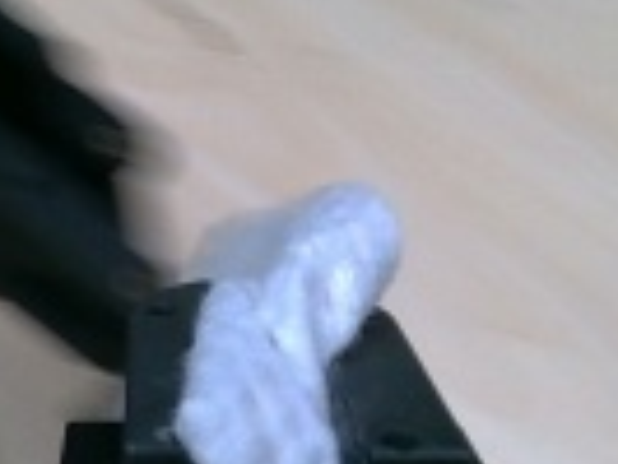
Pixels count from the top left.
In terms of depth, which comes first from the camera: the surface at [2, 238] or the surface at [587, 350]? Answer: The surface at [2, 238].
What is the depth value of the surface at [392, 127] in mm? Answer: 277 mm.
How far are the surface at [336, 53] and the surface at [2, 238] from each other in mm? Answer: 199 mm.
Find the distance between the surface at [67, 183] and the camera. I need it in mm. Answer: 123 mm.
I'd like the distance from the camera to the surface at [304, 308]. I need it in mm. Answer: 104 mm.
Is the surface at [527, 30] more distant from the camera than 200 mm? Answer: Yes.
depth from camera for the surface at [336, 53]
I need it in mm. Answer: 302 mm.
